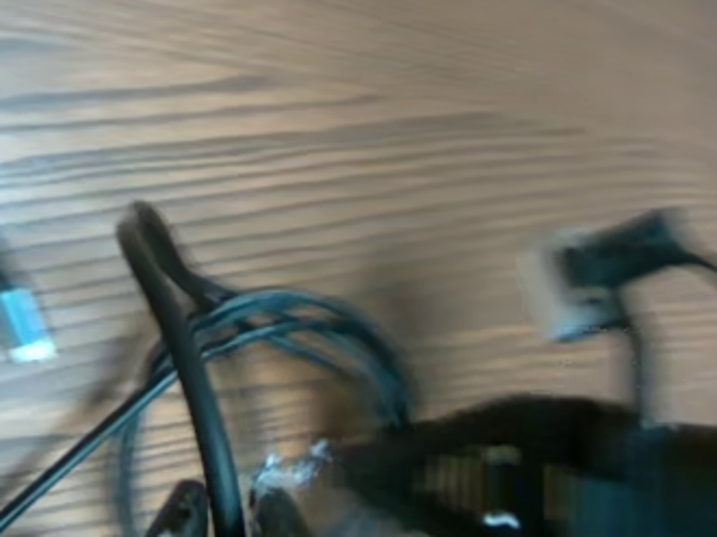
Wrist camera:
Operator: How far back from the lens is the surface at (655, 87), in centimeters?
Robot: Roughly 57.2 centimeters.
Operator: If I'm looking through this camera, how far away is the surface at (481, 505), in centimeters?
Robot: Roughly 26.0 centimeters.
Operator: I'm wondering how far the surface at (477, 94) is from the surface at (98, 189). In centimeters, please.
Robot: Roughly 23.9 centimeters.
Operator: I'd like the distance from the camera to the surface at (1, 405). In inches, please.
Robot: Roughly 8.0 inches.
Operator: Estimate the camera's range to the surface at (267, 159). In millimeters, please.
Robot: Roughly 291 millimeters.
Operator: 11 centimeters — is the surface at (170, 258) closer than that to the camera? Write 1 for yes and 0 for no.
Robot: 0
